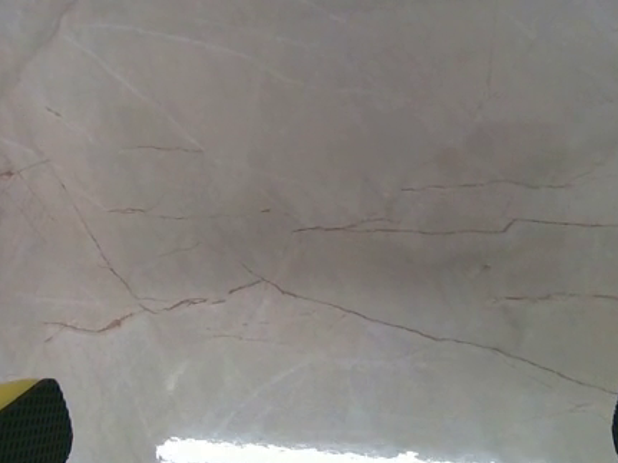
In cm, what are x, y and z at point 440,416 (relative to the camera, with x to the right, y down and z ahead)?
(3.1, 4.3, 13.2)

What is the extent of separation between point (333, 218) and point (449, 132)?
0.111 feet

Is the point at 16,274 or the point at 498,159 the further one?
the point at 16,274

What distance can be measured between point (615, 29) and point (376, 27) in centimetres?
5.1

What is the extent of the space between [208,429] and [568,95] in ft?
0.395

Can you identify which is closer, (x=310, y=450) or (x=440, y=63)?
(x=440, y=63)

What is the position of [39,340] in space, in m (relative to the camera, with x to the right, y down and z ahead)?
(-0.077, 0.031, 0.167)

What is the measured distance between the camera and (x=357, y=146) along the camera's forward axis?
0.432 ft

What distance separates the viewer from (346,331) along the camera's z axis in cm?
13.7

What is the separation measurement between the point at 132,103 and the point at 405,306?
0.288 feet

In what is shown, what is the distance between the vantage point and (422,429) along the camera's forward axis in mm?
134

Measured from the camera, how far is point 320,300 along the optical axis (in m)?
0.139

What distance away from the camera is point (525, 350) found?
0.125 meters

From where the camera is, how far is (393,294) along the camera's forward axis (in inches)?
5.23

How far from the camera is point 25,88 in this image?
16.0cm

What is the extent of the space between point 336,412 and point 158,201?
0.070 m

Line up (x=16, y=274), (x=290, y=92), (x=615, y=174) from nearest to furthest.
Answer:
1. (x=615, y=174)
2. (x=290, y=92)
3. (x=16, y=274)

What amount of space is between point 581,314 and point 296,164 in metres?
0.073

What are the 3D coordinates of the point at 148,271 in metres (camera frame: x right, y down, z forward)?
(-0.043, 0.011, 0.153)

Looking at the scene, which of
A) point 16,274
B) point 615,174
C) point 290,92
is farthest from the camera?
point 16,274

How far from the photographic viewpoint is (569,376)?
0.122 meters

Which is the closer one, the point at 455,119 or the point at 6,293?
the point at 455,119

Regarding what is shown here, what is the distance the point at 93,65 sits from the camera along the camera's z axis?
0.498 ft
